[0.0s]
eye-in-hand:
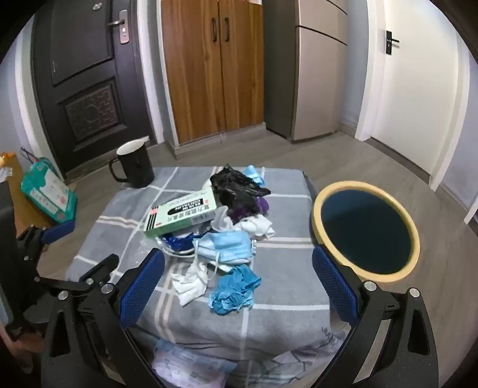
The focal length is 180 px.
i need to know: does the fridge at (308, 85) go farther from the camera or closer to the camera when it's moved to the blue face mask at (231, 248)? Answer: closer
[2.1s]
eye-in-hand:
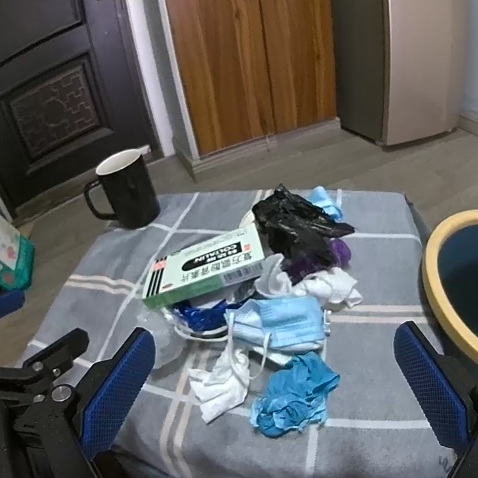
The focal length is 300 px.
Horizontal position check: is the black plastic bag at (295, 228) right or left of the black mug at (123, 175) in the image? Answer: right
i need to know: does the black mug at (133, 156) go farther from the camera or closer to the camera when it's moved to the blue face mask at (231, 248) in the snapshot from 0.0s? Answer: closer
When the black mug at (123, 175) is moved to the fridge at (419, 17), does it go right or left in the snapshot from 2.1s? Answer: right
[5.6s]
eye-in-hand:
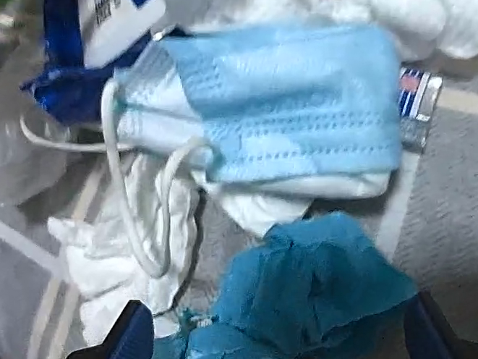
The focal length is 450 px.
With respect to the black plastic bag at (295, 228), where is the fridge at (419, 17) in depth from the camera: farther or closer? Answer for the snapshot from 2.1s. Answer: farther
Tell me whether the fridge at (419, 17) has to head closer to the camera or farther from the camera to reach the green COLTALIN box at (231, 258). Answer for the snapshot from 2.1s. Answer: closer
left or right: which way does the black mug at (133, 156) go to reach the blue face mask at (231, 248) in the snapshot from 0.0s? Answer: right
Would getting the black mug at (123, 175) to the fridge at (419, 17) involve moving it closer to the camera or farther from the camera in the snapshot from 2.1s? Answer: farther
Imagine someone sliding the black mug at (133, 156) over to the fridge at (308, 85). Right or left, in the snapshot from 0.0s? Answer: right
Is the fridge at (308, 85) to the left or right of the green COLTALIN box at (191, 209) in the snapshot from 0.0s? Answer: right
